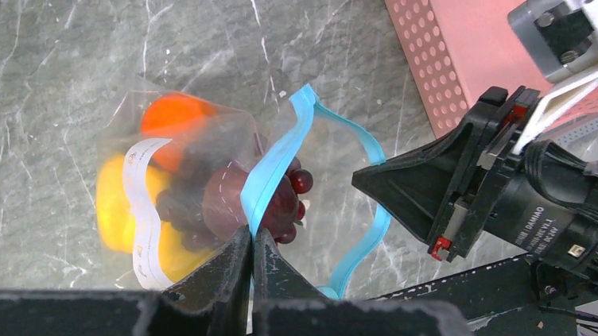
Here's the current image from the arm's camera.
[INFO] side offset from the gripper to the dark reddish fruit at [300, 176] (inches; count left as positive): -1.2
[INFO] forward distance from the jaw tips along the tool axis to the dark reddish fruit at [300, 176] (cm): 10.9
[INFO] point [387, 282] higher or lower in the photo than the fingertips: lower
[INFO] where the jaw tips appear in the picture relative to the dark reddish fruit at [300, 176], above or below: below
